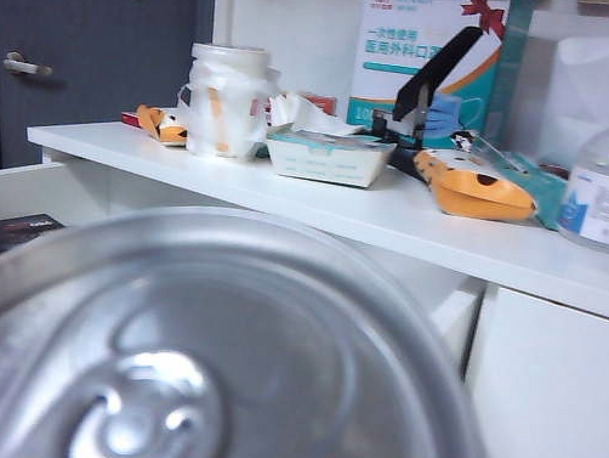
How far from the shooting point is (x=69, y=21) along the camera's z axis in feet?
4.579

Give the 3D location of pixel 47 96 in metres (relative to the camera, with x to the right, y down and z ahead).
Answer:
(-0.688, -0.355, 1.467)

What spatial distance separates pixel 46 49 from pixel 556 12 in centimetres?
120.0

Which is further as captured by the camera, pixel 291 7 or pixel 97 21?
pixel 97 21

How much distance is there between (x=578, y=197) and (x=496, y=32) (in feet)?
1.466

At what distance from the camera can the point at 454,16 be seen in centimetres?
87.2

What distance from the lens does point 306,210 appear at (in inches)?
20.28

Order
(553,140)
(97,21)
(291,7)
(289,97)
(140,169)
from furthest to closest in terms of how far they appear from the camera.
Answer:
(97,21), (291,7), (289,97), (553,140), (140,169)

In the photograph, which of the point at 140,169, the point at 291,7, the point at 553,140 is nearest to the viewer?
the point at 140,169

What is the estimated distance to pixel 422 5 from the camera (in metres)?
0.893

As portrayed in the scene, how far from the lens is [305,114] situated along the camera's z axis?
0.852m

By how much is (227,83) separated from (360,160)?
6.79 inches

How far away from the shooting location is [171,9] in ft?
4.314

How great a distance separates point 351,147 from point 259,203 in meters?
0.132

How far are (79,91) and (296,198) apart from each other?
1.120 metres

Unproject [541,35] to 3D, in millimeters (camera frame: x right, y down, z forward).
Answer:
(415, -338, 994)

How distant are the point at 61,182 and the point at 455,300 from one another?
0.525 m

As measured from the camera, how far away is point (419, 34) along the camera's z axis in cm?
90.6

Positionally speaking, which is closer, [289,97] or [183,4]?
[289,97]

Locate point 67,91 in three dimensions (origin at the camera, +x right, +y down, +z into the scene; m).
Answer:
(-0.627, -0.362, 1.446)

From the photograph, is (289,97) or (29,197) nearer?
(29,197)

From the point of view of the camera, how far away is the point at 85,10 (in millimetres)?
1376

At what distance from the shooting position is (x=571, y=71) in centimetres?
66.0
